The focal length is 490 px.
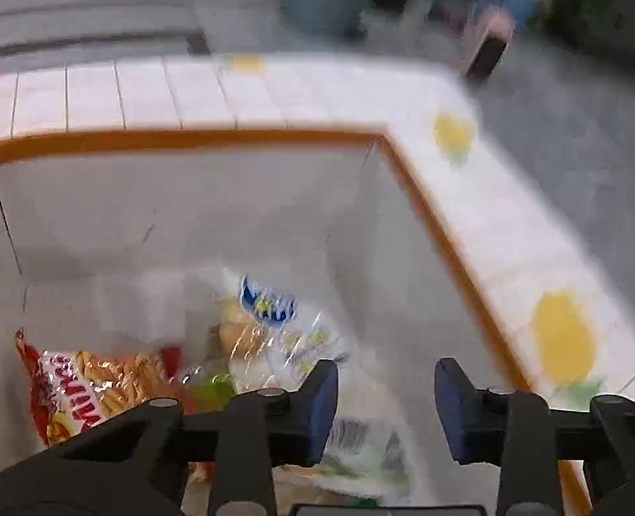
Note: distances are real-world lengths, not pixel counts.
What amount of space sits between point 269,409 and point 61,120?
1.122 feet

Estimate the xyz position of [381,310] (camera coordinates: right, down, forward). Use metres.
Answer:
(0.037, 0.031, 0.284)

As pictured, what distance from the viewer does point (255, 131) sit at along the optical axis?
23.3 cm

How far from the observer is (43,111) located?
1.137 ft

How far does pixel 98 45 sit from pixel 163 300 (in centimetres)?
111.8

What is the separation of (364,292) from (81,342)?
6.68 inches

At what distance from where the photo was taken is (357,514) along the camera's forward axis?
0.204ft

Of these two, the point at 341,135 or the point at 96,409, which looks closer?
the point at 96,409

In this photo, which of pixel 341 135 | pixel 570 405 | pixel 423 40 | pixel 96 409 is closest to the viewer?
pixel 96 409

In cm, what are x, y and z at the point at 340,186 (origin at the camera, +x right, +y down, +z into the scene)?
(1.3, -4.1, 28.6)

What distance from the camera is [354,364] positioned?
0.293 meters

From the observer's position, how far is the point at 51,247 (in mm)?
245

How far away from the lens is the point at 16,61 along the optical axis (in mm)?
999

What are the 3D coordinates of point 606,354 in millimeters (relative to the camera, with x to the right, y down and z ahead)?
(241, 83, 360)

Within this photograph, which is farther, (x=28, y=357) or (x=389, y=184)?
(x=389, y=184)

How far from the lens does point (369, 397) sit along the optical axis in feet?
0.921

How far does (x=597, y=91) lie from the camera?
6.556 ft

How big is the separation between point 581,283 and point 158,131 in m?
0.378

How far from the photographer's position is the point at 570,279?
0.404 metres

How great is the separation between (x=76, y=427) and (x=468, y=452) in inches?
6.23

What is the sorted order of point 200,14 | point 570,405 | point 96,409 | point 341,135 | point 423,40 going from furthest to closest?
point 423,40 → point 200,14 → point 570,405 → point 341,135 → point 96,409

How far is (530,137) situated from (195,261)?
55.24 inches

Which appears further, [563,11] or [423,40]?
[563,11]
